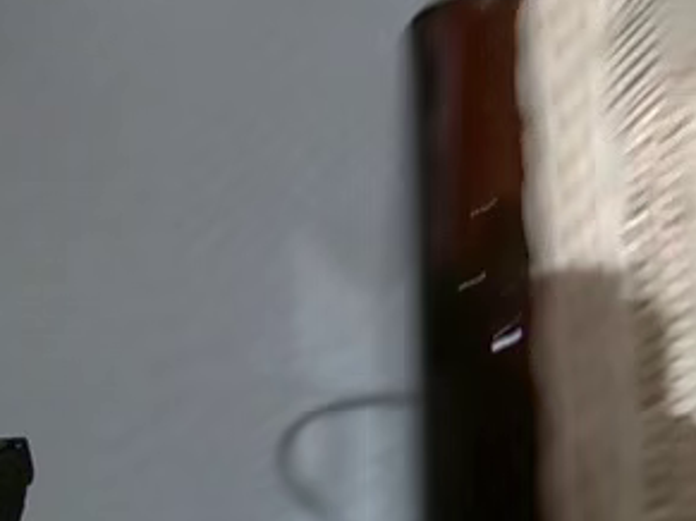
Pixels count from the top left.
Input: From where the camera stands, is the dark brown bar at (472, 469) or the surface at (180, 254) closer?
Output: The nearer one is the dark brown bar at (472, 469).
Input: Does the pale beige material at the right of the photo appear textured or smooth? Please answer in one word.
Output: Textured
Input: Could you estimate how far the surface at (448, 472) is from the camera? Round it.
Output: I'd estimate 23cm.
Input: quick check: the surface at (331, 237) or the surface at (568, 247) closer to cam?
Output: The surface at (568, 247), I think.
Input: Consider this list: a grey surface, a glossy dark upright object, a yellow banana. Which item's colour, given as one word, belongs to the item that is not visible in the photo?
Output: Yellow
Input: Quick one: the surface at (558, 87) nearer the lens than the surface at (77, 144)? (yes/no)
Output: yes
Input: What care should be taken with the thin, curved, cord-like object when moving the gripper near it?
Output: The gripper should approach it slowly and avoid snagging or pulling it.
